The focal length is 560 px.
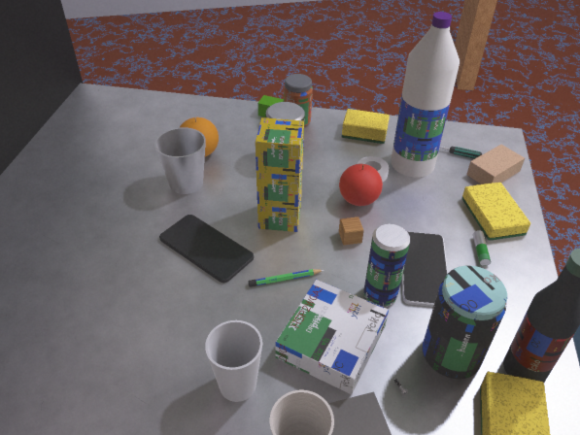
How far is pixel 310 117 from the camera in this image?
1202mm

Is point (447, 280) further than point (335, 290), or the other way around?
point (335, 290)

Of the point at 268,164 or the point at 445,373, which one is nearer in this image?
the point at 445,373

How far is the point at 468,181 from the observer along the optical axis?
3.565ft

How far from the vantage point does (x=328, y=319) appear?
2.628 feet

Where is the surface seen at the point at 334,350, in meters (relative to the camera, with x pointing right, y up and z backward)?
(0.061, -0.179, -0.766)

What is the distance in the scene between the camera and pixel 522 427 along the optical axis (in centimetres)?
69.5

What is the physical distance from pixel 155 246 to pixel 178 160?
153mm

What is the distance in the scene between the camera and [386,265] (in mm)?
799

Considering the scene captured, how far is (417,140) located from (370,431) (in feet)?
1.752

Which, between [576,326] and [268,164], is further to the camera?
[268,164]

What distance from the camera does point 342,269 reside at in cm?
92.2

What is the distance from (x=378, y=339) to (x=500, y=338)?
182 mm

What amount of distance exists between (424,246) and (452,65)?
1.014 ft

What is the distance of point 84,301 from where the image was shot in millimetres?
869

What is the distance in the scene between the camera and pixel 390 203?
1.038m

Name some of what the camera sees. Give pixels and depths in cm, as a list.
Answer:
- tile [359,429]: 72.8 cm
- cube [351,230]: 93.9 cm
- bottle [426,100]: 97.2 cm
- sponge [495,211]: 98.2 cm

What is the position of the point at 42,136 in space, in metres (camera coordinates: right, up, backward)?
(-0.520, 0.171, -1.173)
